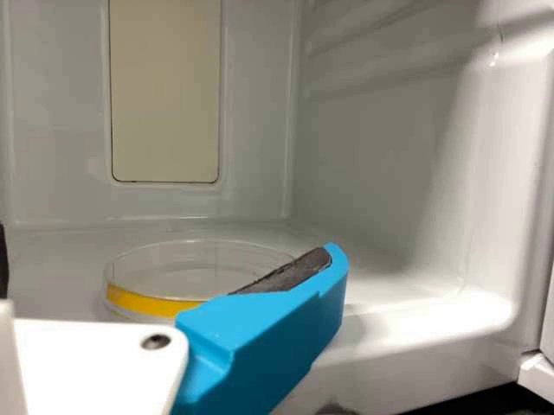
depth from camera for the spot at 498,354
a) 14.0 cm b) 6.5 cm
a)
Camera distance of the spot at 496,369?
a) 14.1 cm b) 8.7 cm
a)
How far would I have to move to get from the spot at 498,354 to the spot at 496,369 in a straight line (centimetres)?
0.6 cm
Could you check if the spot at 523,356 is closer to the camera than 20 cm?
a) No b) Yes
b)
